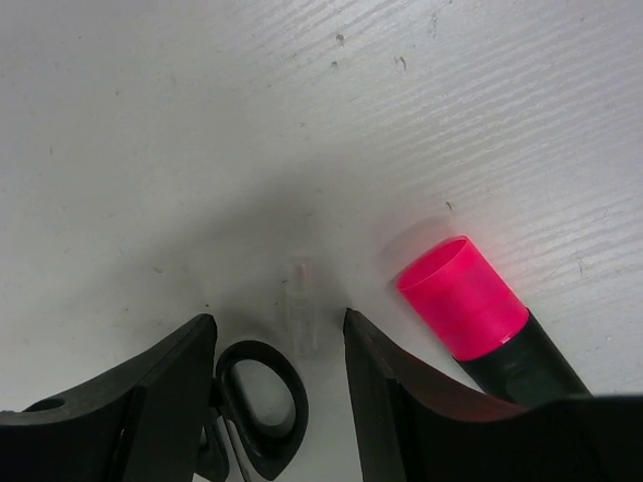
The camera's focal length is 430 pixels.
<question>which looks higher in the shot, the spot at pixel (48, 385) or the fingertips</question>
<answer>the fingertips</answer>
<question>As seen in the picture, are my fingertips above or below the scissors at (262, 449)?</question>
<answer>above</answer>
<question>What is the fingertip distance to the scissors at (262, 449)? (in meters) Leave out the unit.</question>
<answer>0.055</answer>
